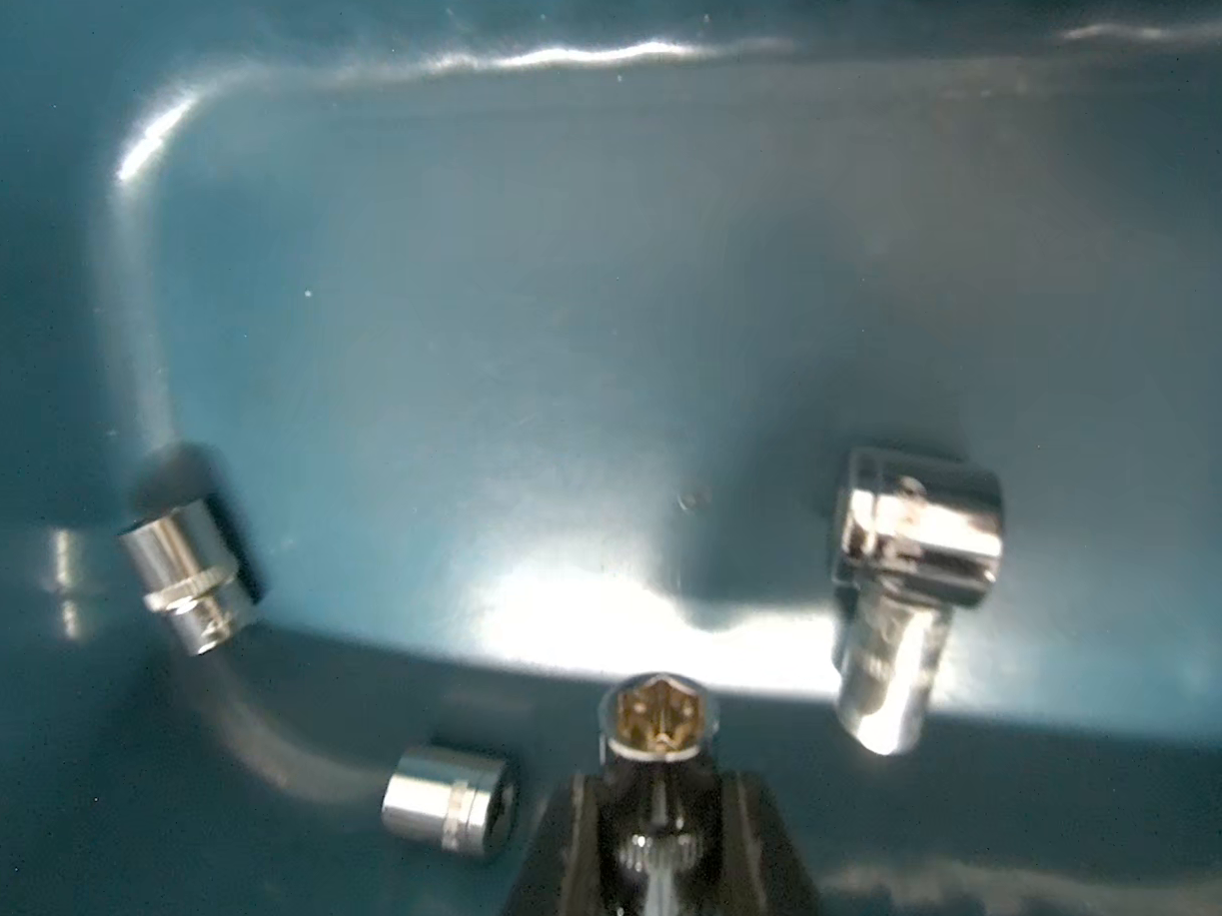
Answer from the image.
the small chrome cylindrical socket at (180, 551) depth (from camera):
13 cm
